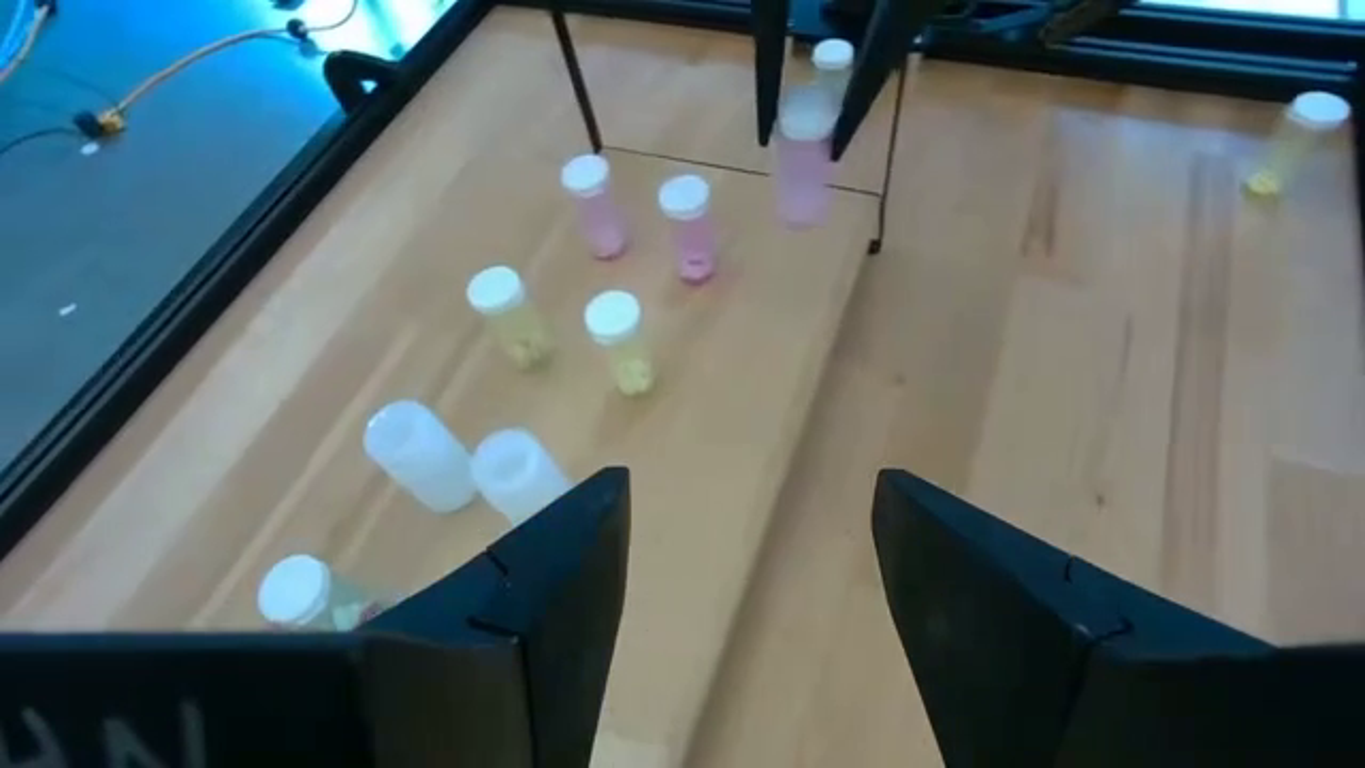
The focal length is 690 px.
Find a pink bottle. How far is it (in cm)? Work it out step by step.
Pixel: (585, 173)
Edge pixels: (579, 155), (608, 258)
Apparent size = √((608 - 579)² + (258 - 155)²) = 107 px
Real size ≈ 6.3 cm
Distance from the camera = focal length · real size / apparent size = 690 · 6.3 / 107 = 40.6 cm
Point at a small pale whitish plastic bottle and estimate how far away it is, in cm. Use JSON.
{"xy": [1314, 116], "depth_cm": 40.0}
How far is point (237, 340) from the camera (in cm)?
49.0
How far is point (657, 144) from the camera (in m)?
0.55
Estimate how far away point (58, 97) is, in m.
2.17
